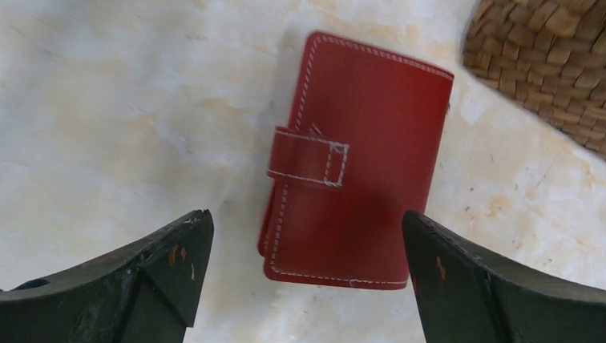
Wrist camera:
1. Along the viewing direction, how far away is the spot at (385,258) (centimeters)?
~15 centimeters
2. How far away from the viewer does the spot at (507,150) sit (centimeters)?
~18 centimeters
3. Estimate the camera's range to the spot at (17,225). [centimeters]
~15 centimeters
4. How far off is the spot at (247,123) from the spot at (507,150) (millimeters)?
~140 millimeters
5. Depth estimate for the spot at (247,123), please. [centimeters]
~16 centimeters
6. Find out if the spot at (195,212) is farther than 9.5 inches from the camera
No
